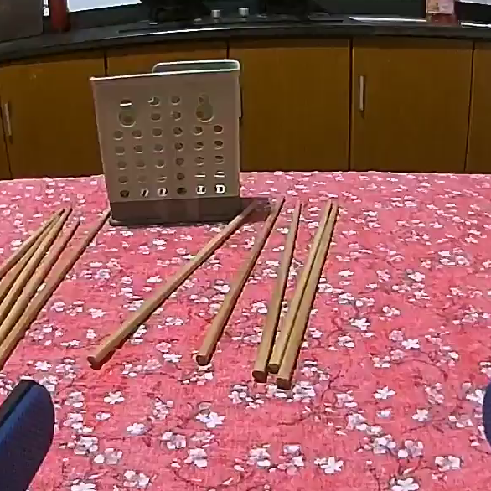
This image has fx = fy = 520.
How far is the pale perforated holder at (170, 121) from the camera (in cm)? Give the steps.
Actual size ≈ 12.7 cm
Edge pixels: (99, 145), (239, 140)
Size in the image = √((239 - 99)² + (145 - 140)²) = 140 px
Depth = focal length × actual size / size in the image = 520 × 12.7 / 140 = 47.2 cm
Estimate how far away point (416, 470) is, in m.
0.219
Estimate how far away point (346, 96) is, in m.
1.559
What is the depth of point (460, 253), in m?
0.415
